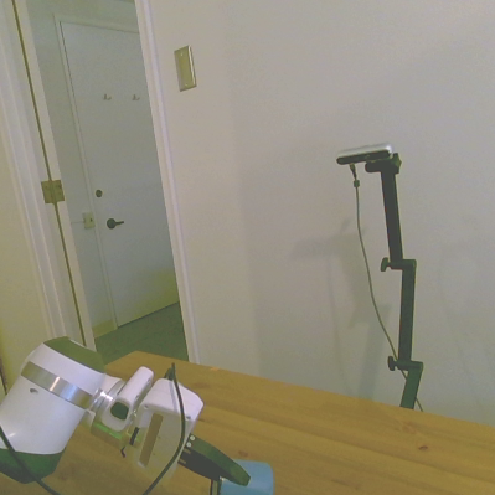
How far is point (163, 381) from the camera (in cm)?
64.6
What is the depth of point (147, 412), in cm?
64.2
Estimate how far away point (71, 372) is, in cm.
59.2
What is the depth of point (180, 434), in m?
0.643
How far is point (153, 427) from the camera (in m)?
0.664
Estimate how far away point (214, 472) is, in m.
0.677
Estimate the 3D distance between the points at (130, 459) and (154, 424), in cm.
10.9
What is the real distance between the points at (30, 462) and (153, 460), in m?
0.196
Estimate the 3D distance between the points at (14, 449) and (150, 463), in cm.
21.9
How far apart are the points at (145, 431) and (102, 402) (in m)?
0.072
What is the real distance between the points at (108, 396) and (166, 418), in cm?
9.3
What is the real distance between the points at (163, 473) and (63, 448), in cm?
17.4
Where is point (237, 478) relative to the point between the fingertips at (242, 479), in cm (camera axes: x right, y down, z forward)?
-0.8, -0.7, -1.4
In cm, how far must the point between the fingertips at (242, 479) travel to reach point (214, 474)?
4.0
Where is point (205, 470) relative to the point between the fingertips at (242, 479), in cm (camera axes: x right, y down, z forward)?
-5.2, -1.0, 0.5
